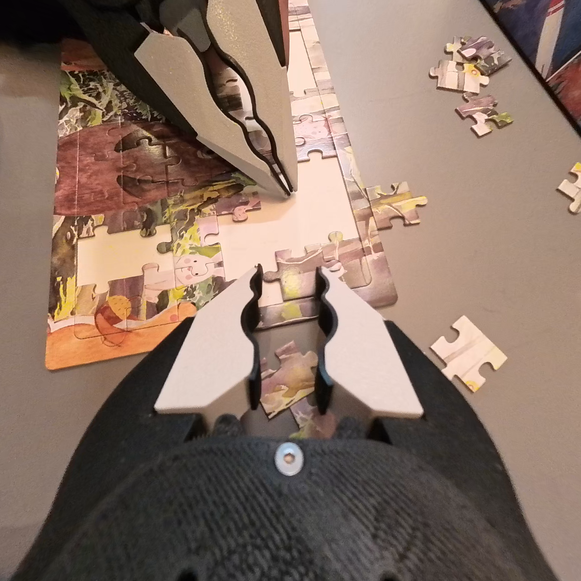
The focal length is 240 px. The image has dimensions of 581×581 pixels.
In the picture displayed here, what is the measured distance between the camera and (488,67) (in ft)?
0.67

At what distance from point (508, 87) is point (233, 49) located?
0.23 meters

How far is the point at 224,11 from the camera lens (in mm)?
113

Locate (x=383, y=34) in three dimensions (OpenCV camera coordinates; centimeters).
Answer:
(8.3, -22.8, 21.7)

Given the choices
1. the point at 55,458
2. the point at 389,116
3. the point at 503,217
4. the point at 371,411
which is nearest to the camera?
the point at 371,411

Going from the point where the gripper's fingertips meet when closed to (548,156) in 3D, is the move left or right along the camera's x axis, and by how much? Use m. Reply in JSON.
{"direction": "right", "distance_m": 0.197}

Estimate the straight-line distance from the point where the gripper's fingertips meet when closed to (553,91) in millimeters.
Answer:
270

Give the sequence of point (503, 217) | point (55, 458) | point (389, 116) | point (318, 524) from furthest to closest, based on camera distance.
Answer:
point (389, 116) → point (503, 217) → point (55, 458) → point (318, 524)

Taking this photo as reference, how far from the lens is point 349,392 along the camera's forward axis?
0.220ft

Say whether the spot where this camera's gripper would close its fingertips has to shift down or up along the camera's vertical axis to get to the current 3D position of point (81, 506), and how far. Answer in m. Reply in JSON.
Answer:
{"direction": "down", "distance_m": 0.056}

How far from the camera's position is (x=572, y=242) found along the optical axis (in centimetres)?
16.8

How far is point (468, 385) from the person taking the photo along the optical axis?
14.3 cm

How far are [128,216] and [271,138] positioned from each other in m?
0.11

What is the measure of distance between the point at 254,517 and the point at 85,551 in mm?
27

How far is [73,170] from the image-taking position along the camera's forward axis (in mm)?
178

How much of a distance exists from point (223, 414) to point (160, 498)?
2.3cm

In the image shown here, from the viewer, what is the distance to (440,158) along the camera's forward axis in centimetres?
18.5

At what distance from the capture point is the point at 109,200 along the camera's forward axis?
0.17 m

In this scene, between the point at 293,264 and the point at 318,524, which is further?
the point at 293,264

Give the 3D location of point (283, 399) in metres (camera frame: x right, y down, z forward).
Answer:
(-0.004, 0.063, 0.141)

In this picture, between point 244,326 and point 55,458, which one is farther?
point 55,458

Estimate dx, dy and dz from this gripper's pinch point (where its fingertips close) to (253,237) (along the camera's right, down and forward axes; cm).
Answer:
(-2.5, -2.2, 1.4)

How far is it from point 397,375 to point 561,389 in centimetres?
15.1

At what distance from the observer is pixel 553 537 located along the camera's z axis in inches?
4.93

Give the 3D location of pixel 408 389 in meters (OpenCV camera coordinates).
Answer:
(0.033, 0.028, 0.068)

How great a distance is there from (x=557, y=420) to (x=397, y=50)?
29.9cm
